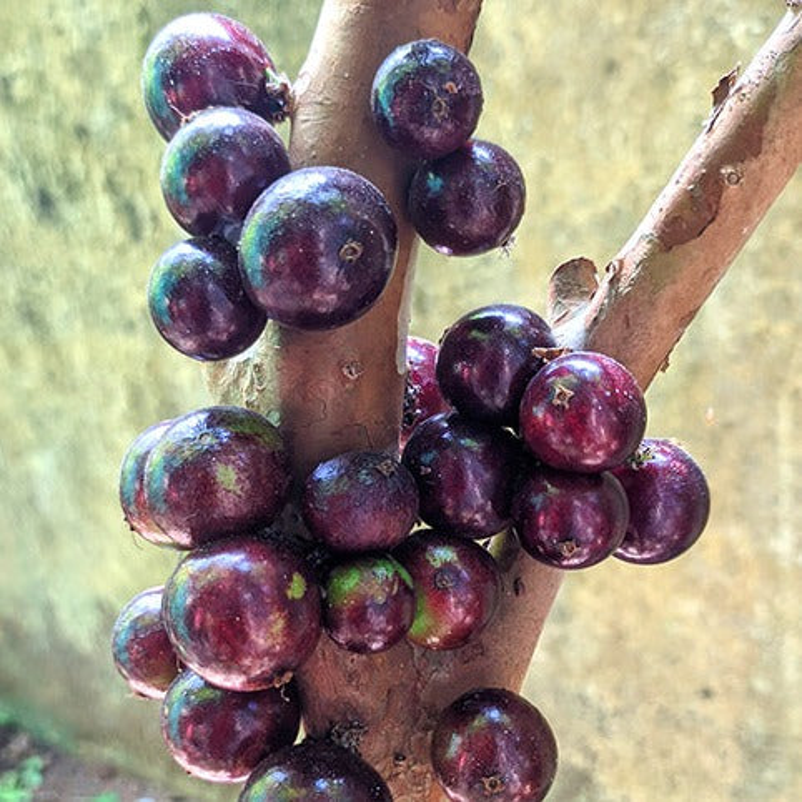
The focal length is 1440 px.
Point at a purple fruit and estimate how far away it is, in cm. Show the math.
Position in the image: (318, 248)
Endpoints: (278, 321), (356, 175)
Size in the image = √((356 - 278)² + (321 - 175)²) = 166 px
Physical size ≈ 2.7 cm
Depth = focal length · physical size / size in the image = 1440 · 2.7 / 166 = 23.4 cm
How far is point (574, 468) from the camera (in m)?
0.245
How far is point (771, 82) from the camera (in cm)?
25.3
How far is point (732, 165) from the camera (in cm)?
25.5
